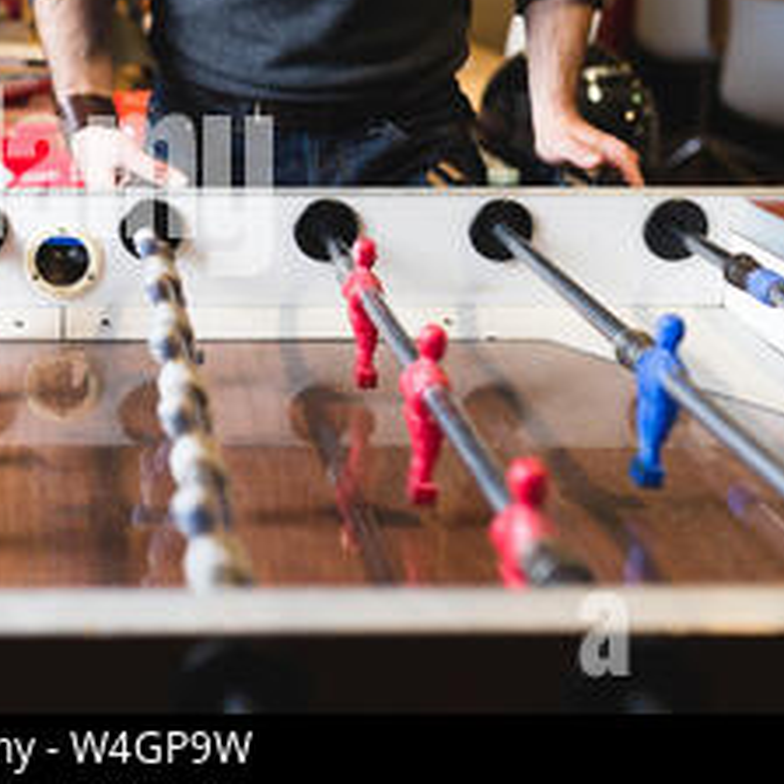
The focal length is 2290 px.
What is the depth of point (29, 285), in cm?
195.2
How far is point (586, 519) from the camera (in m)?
1.65
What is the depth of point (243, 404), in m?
1.82
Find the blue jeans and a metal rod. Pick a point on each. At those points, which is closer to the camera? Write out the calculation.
Blue jeans: pixel (313, 148), depth ~ 227.6 cm
Metal rod: pixel (677, 383), depth ~ 164.4 cm
Compare the depths: 164.4 < 227.6
Answer: metal rod
